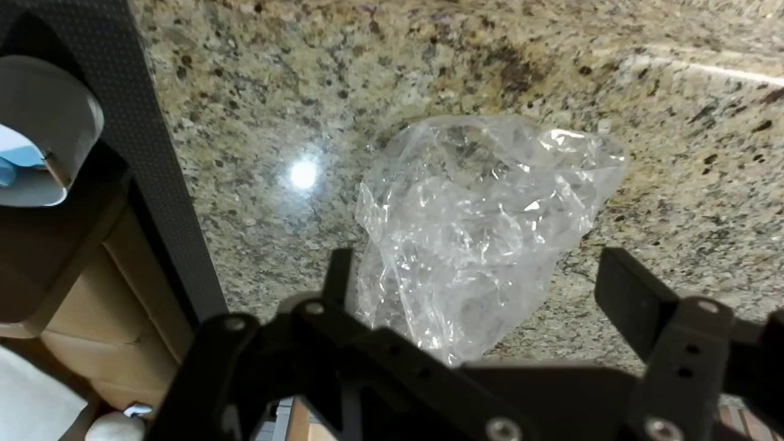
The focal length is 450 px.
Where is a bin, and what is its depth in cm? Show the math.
Pixel: (55, 116)
Edge pixels: (52, 64), (52, 206)
Apparent size = 206 - 64 = 142 px
Actual size ≈ 44.6 cm
Distance from the camera = focal length * actual size / apparent size = 450 * 44.6 / 142 = 141.3 cm
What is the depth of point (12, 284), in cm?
135.8
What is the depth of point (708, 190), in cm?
34.5
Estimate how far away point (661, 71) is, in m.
0.28
